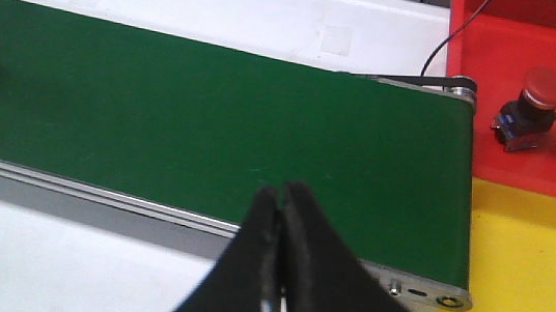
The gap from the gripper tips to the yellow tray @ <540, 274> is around 34.4 cm.
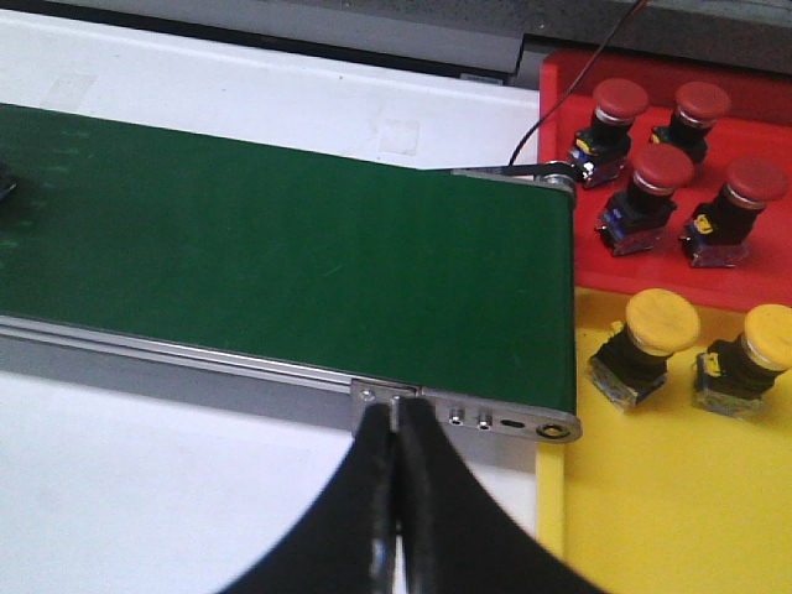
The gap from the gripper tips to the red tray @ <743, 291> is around 38.4 cm.
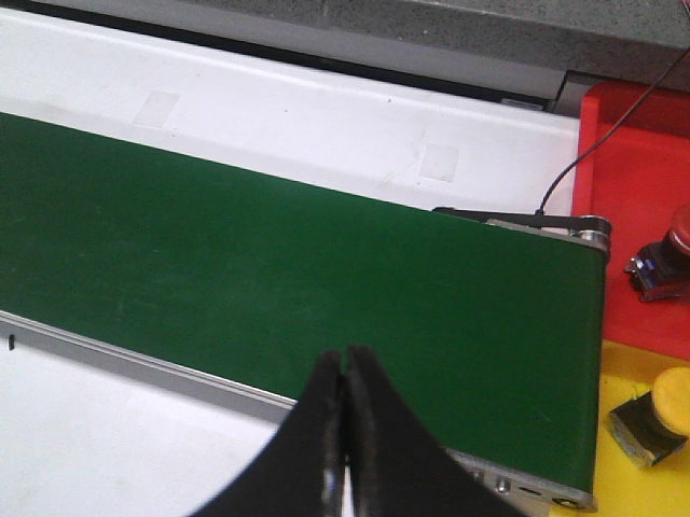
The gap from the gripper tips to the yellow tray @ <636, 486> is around 29.9 cm.
